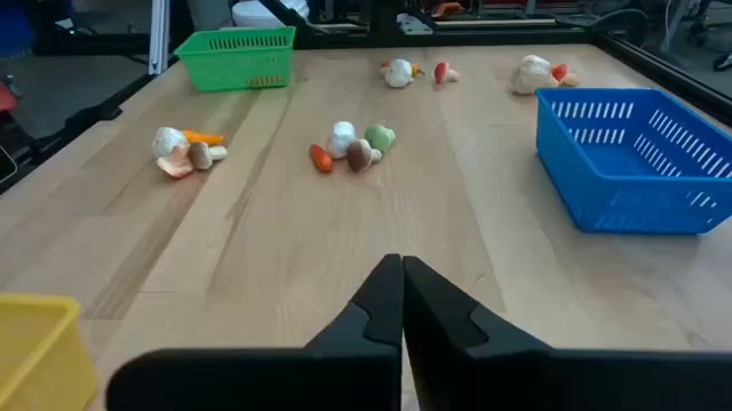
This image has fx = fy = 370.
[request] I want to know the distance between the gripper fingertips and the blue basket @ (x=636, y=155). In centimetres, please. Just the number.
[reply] 34.4
